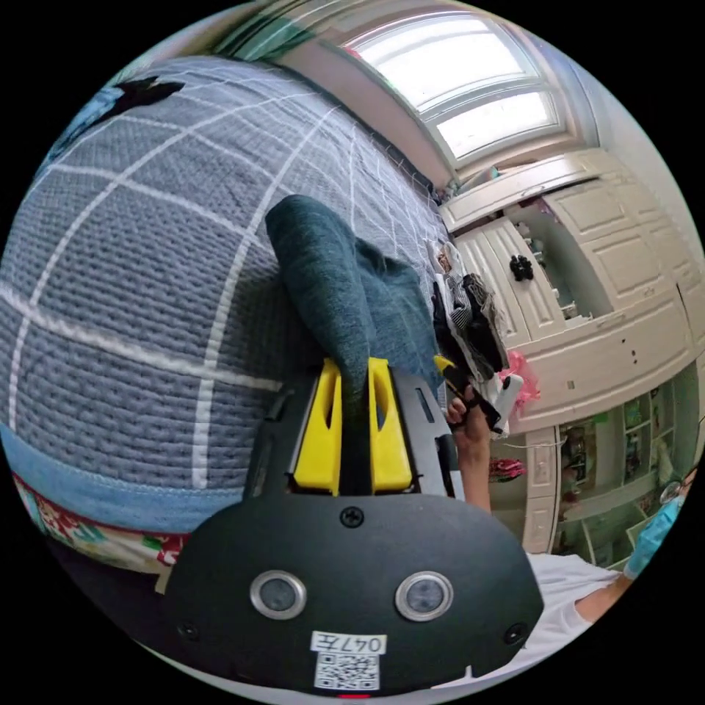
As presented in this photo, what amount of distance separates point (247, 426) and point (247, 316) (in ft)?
0.329

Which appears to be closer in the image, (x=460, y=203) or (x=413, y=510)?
(x=413, y=510)

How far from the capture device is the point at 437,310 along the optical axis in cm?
63.8

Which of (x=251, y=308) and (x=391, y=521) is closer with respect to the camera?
(x=391, y=521)

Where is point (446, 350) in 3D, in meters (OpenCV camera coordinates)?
(0.288, -0.022, 0.630)

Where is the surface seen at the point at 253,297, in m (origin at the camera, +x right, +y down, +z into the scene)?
(-0.104, -0.061, 0.187)

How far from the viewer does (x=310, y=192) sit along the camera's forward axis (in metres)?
0.319

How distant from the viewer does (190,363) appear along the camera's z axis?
0.130 metres

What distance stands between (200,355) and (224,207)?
0.178 metres

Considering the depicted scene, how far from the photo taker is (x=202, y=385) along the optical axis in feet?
0.440

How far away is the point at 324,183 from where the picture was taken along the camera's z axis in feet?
1.200

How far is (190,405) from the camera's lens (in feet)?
0.403

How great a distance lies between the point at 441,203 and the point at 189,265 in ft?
7.257

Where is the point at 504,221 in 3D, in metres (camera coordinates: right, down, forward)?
(1.147, -1.053, 1.138)

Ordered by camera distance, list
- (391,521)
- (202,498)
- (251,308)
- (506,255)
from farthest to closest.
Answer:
(506,255)
(251,308)
(202,498)
(391,521)

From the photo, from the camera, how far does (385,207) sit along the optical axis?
627mm

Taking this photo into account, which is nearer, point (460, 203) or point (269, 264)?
point (269, 264)

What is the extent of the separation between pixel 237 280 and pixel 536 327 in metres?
1.420

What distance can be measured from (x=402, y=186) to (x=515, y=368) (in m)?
1.224

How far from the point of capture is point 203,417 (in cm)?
12.8

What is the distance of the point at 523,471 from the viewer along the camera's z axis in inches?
33.82

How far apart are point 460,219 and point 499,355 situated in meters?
1.430

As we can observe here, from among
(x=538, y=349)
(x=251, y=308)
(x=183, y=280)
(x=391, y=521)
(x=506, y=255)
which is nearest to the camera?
(x=391, y=521)
